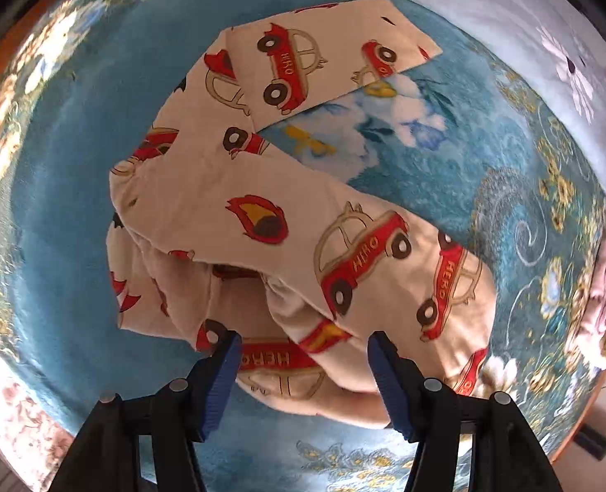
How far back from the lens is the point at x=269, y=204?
around 15.3 cm
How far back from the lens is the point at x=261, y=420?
around 19.2 cm
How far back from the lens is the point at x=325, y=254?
around 15.3 cm
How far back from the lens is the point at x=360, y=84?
around 19.3 cm
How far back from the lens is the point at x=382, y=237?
around 16.8 cm
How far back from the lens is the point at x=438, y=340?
around 17.6 cm
